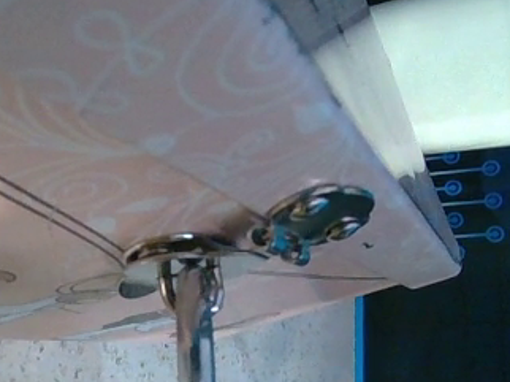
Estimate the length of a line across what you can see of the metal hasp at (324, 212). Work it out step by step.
True size ~ 1.4 cm
Edges: (264, 251), (363, 189)
Size in pixels = sqrt((363 - 264)**2 + (251 - 189)**2) = 117 px
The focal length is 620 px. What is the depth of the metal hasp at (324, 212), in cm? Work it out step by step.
Depth = focal length * true size / size in pixels = 620 * 1.4 / 117 = 7.4 cm
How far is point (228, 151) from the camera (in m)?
0.058
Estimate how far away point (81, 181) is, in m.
0.062
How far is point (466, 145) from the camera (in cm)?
47.3
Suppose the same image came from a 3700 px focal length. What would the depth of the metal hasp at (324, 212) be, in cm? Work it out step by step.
Depth = focal length * true size / size in pixels = 3700 * 1.4 / 117 = 44.3 cm
